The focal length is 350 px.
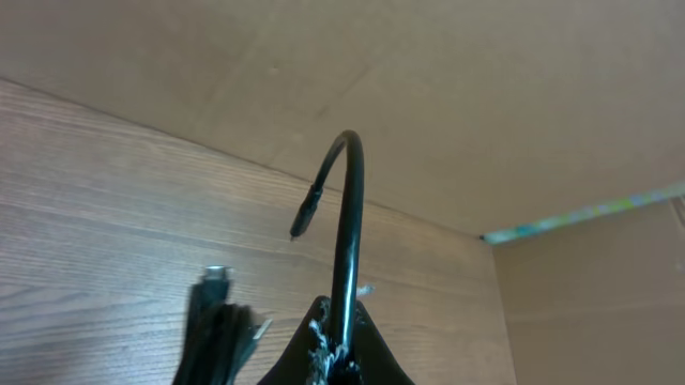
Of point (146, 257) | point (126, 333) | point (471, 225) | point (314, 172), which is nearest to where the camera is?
point (126, 333)

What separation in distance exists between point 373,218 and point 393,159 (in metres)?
0.185

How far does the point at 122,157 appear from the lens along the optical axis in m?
0.510

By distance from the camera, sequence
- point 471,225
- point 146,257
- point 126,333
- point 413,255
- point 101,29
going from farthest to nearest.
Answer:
point 471,225 > point 413,255 > point 146,257 > point 126,333 > point 101,29

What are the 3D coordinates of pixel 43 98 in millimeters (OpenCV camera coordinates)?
(-414, -130, 475)

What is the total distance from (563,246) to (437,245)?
330 millimetres

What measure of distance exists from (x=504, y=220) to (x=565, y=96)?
0.469 m

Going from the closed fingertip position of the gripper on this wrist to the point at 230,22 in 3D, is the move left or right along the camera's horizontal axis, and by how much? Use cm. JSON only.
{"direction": "left", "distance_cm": 12.6}

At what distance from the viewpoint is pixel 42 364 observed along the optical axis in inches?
15.04

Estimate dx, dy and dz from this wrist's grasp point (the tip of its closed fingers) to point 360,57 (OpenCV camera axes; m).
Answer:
(0.021, -0.203, 0.338)

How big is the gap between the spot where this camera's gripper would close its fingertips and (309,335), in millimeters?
26

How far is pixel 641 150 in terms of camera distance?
61.0 cm

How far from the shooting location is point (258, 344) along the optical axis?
0.531 m

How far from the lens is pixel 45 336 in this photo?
0.391 m

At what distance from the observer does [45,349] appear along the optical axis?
0.387 meters

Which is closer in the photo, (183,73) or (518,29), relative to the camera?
(518,29)

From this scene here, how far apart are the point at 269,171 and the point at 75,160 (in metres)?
0.294

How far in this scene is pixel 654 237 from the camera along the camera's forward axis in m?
0.745

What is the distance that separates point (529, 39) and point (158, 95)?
0.489m

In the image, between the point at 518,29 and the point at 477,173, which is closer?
the point at 518,29

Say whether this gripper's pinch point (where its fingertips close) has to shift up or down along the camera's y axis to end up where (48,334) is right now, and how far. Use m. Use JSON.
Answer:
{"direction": "down", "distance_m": 0.128}

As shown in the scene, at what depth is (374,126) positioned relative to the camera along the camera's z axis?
0.555 meters

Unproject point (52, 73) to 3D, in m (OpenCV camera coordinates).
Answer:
(-0.380, -0.157, 0.449)

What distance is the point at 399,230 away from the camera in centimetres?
82.2

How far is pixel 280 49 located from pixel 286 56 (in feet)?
0.035

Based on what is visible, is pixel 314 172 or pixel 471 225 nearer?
pixel 314 172

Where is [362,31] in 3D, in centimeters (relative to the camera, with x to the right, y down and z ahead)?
(2.1, -18.7, 40.0)
